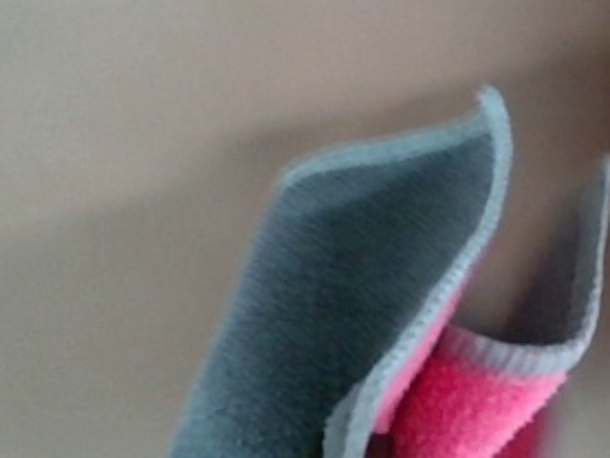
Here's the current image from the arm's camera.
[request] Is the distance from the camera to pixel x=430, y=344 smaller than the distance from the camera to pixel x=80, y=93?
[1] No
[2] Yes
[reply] [2] Yes
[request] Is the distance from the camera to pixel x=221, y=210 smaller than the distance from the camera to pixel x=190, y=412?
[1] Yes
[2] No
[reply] [2] No
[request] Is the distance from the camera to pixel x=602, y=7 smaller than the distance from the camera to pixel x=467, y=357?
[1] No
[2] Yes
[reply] [1] No
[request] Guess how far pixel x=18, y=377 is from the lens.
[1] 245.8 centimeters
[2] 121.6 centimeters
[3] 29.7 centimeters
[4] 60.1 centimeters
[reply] [3] 29.7 centimeters
